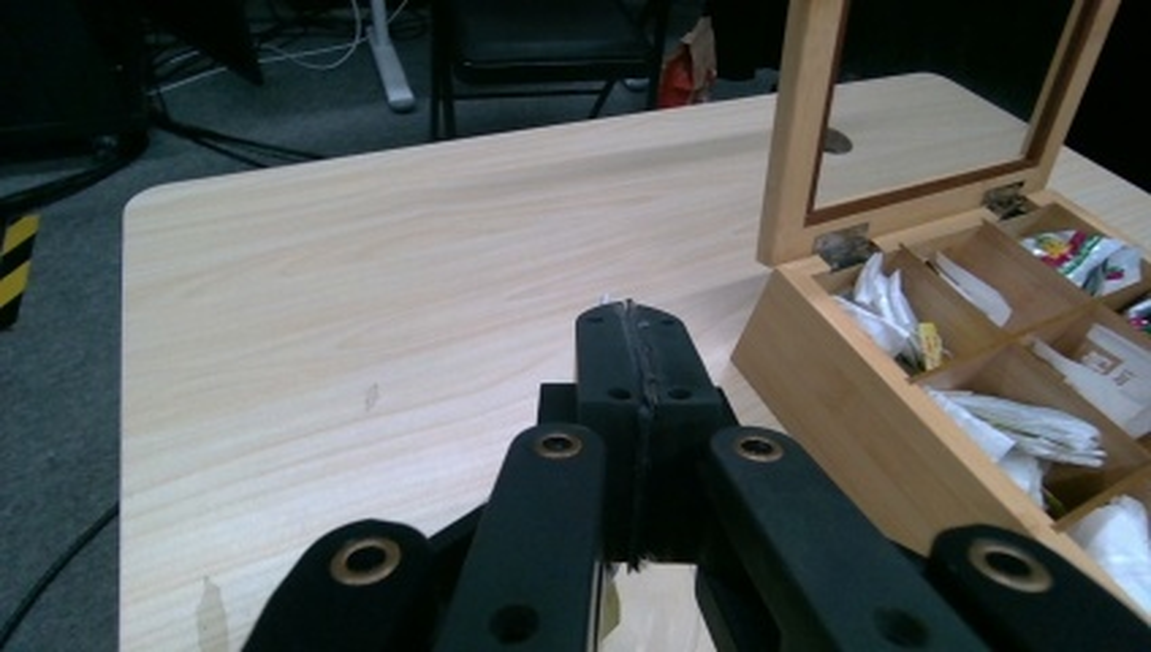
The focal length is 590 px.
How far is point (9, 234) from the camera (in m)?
1.197
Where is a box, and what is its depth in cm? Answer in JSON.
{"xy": [848, 400], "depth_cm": 27.0}
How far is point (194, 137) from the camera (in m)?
1.475
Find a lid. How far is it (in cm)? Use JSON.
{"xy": [946, 148], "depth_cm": 32.9}
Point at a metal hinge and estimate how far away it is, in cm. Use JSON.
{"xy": [845, 248], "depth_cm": 30.8}
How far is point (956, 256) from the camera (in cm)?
34.7
